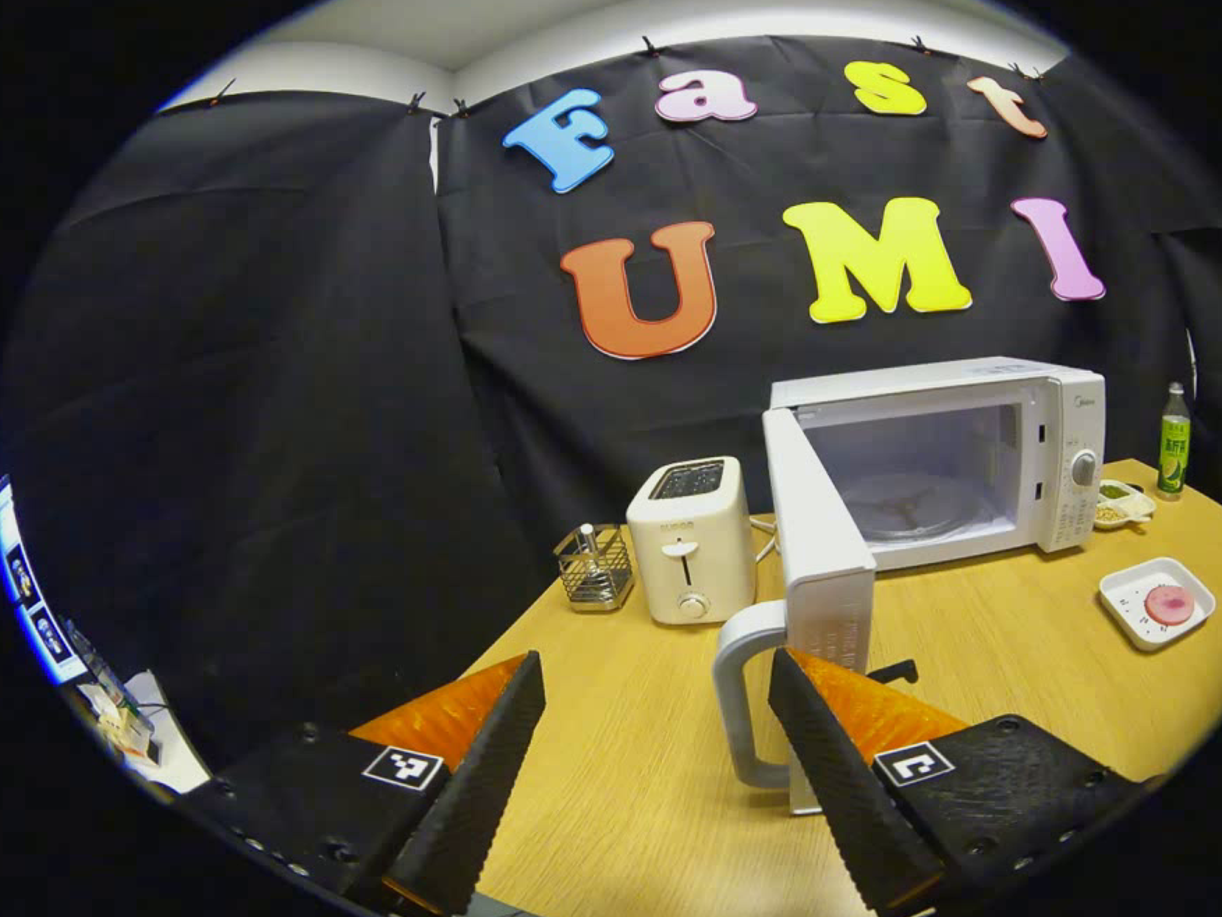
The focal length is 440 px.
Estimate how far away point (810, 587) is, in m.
0.129
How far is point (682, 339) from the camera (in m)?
0.777
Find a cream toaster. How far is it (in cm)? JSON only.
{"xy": [687, 510], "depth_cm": 42.2}
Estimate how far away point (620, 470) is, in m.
0.838
